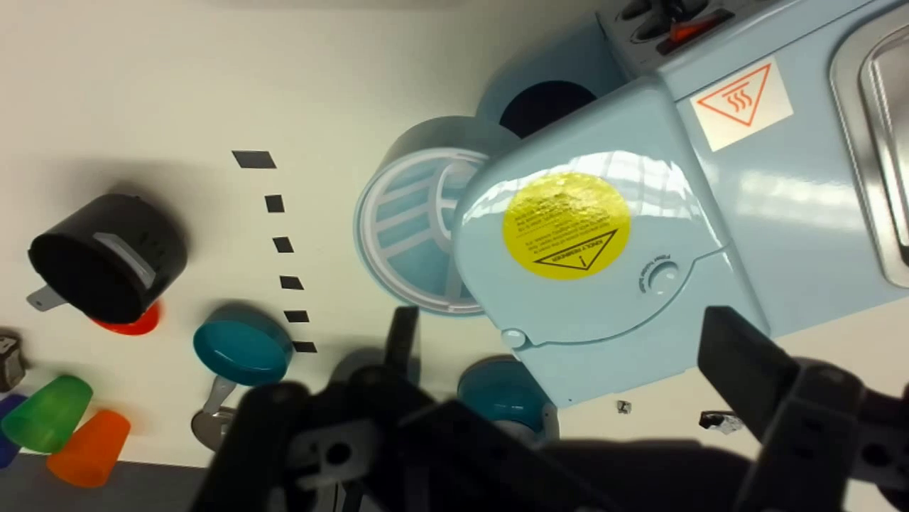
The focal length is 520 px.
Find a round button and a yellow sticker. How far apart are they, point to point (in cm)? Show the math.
Round button: pixel (664, 278), depth ~ 27.7 cm
Yellow sticker: pixel (567, 225), depth ~ 26.8 cm
Gap in the image plane ~ 6.0 cm
Depth gap = 27.7 - 26.8 = 0.9 cm
Straight-line distance = sqrt(gap in the image plane**2 + depth gap**2) = sqrt(6.0**2 + 0.9**2) = 6.1 cm
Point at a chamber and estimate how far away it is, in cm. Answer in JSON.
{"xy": [411, 235], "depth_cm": 33.2}
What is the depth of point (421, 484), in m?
0.10
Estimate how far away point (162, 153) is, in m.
0.50
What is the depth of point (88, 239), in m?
0.47
